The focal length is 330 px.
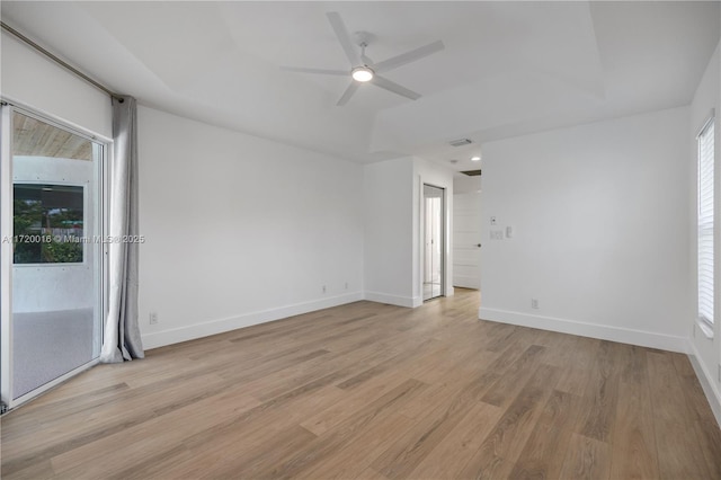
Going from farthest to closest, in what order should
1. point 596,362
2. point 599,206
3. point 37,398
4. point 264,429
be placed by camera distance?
point 599,206, point 596,362, point 37,398, point 264,429

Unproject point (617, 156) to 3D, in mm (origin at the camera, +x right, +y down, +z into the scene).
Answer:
(2996, -977, 3801)

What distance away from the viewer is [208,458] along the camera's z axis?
1.85 meters

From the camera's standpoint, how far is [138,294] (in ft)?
11.4

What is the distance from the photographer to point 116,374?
2.94m

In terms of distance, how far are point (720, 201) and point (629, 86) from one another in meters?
1.41

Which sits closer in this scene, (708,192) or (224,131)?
(708,192)

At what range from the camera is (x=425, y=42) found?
3.04 metres

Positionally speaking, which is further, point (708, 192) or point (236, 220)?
point (236, 220)

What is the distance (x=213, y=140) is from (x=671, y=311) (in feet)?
18.4

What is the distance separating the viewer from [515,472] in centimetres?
173

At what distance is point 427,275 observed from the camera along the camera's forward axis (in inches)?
277

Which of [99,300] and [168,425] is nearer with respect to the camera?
[168,425]

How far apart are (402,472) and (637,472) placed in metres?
1.25

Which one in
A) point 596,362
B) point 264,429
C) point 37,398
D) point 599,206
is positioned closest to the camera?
point 264,429

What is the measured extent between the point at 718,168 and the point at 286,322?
4.61 metres

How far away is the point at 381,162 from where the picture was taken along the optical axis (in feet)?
19.9

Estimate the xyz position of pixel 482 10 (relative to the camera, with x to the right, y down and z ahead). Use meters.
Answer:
(0.97, -1.82, 2.60)

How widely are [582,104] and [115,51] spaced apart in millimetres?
4371

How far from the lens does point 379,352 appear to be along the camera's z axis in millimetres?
3514

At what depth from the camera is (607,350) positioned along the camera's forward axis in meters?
3.53

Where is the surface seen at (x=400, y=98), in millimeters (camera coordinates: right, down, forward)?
(523, -1850, 4273)

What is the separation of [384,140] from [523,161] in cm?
201
